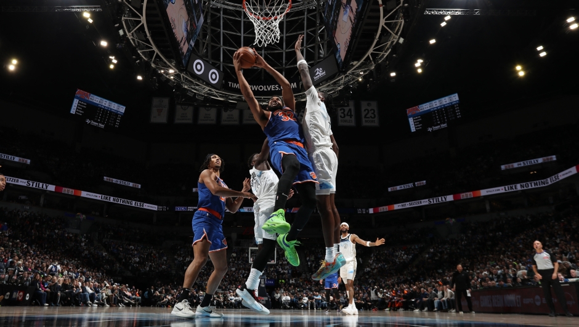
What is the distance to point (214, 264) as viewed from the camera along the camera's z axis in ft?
17.1

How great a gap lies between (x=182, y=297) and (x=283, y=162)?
233 centimetres

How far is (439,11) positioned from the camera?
1441 cm

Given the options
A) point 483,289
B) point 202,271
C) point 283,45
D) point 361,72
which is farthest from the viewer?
point 202,271

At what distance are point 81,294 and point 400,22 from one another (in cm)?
1564

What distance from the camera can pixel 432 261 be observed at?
81.1 ft

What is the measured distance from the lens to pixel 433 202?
1139 inches

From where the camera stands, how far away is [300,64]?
15.3ft

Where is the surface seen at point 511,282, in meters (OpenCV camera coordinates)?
(7.13, 3.83, 12.18)

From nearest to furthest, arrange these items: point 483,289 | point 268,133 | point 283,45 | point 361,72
point 268,133 < point 483,289 < point 361,72 < point 283,45

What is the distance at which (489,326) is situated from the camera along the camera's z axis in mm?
3334

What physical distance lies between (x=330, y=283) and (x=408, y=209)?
25.0 meters

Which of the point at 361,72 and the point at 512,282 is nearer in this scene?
the point at 512,282

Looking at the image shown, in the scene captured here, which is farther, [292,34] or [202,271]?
[202,271]

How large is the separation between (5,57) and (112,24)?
1310cm

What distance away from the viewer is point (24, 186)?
24.2 meters

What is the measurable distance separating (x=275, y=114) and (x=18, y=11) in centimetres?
1617

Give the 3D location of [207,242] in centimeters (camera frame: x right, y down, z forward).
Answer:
(-111, 107, 510)

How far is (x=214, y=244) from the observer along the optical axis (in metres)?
5.20

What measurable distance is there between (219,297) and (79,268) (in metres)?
7.57

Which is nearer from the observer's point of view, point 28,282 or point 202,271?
point 28,282

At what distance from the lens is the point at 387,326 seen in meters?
3.09

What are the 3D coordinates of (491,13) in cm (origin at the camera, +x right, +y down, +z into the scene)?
(820, -606, 1538)
